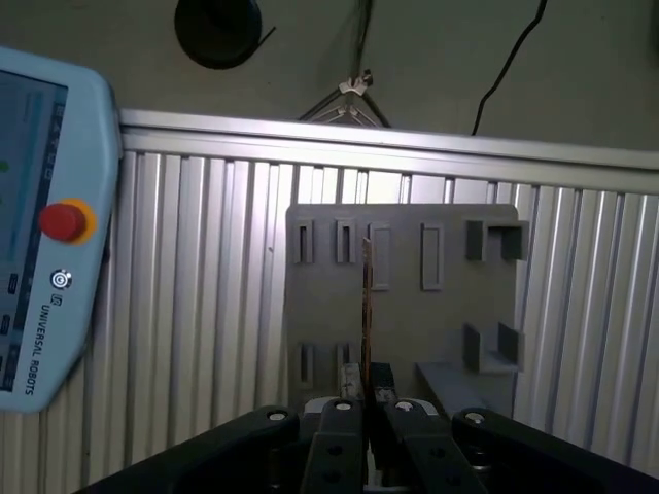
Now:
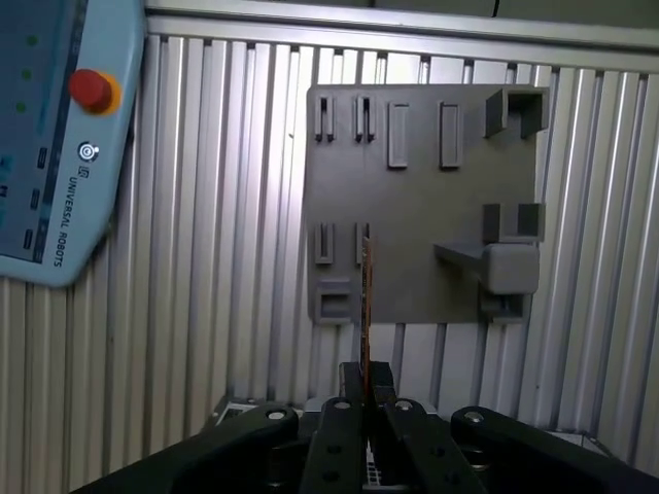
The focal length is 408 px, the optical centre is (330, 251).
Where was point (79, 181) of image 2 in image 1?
[52, 309]
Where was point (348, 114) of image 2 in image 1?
[328, 236]
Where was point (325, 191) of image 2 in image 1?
[306, 311]
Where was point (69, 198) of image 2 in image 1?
[41, 325]
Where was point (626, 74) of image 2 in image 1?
[604, 193]
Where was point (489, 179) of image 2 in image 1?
[470, 298]
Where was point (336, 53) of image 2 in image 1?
[316, 168]
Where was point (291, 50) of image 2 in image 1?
[271, 166]
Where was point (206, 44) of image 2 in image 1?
[183, 159]
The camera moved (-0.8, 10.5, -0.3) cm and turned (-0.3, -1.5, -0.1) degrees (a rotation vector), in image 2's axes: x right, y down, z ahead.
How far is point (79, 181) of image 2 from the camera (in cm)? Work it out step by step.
In image 1: (52, 309)
Lens distortion: small
With the camera's turn undone = (52, 309) rotated by (0.3, 1.5, 0.1) degrees = (67, 305)
Shift in y = 305 - 181 = 124 px
Pixels from centre = 305 - 251 = 54 px
Depth = (focal length * move down - pixels from centre * move ahead) / shift = (408 * 10.5 - 54 * (-0.3)) / 124 = (4284 - (-16.2)) / 124 = 4300.2 / 124 = 34.7 cm
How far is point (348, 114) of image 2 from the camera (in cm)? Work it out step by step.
In image 1: (328, 236)
Lens distortion: small
With the camera's turn undone = (328, 236) rotated by (0.3, 1.5, 0.1) degrees = (339, 234)
Shift in y = 234 - 114 = 120 px
Pixels from centre = 234 - 251 = -17 px
Depth = (focal length * move down - pixels from centre * move ahead) / shift = (408 * 10.5 - (-17) * (-0.3)) / 120 = (4284 - 5.1) / 120 = 4278.9 / 120 = 35.7 cm
